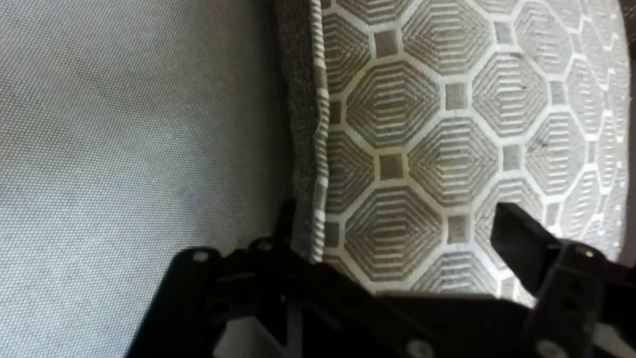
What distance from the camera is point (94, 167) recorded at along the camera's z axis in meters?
0.189

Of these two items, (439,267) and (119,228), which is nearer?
(439,267)

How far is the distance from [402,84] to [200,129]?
12.8 centimetres

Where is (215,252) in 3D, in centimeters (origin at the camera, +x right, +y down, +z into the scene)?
(-3.2, 2.2, 11.2)

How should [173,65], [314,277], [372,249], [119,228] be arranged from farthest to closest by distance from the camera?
[173,65] → [119,228] → [372,249] → [314,277]

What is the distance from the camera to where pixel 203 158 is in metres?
0.226

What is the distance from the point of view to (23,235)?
0.167 metres

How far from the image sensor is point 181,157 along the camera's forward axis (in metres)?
0.218

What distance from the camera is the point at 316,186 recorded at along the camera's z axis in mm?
171

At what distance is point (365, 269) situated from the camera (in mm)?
164

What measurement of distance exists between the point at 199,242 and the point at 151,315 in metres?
0.133

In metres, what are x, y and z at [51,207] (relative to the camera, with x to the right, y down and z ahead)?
(-0.129, 0.013, 0.175)

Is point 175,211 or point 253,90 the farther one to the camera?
point 253,90

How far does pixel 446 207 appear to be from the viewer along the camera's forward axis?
0.553ft

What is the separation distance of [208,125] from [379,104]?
116 mm

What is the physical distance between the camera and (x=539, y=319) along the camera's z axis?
7.7 centimetres

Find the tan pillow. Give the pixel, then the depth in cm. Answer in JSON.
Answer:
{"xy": [457, 138], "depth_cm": 17.4}

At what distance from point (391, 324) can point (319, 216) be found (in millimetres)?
95
